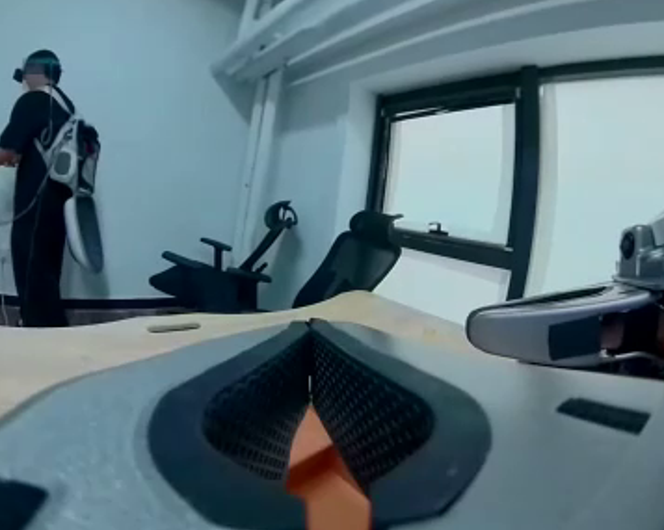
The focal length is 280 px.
> 0.8 metres — is the spot at (424,71) closer than that to the camera? (yes/no)
no
> 0.9 metres — is the spot at (385,144) closer than that to the camera? (yes/no)
no
> 0.6 metres — is the spot at (460,198) closer than that to the camera? (yes/no)
no
> 0.6 metres — is the spot at (449,23) closer than that to the camera? (yes/no)
no
> 4 metres — is the spot at (179,69) closer than that to the camera? (yes/no)
yes
